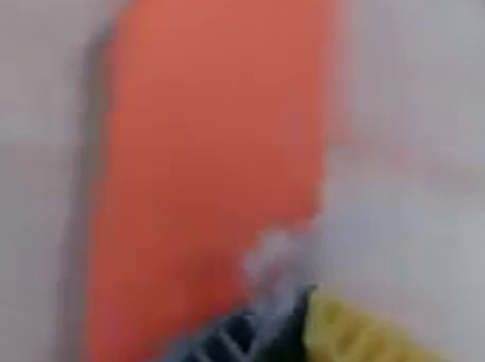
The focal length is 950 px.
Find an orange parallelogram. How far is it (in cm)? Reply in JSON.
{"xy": [219, 125], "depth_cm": 12.1}
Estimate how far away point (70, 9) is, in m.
0.118
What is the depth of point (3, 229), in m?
0.119
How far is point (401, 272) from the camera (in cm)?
12.5
